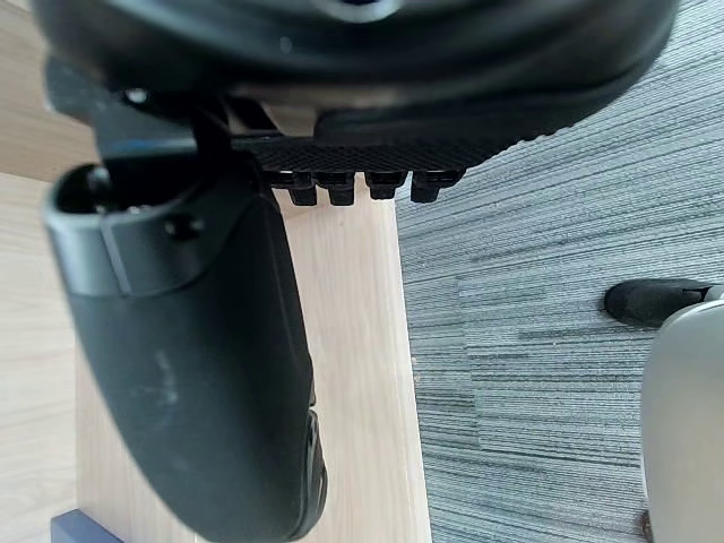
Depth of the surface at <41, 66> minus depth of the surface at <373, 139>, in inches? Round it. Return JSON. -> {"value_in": 10}
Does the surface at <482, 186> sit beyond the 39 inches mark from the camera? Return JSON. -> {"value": false}
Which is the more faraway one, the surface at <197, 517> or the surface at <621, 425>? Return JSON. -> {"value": "surface at <621, 425>"}
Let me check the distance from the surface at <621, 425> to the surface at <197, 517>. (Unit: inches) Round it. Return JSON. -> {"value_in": 24}
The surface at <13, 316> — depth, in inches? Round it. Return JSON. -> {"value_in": 18}
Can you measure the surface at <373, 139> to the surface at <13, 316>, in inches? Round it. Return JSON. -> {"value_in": 25}
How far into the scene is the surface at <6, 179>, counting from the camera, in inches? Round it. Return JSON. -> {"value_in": 18}
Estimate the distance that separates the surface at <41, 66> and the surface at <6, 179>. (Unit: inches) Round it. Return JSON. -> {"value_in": 10}
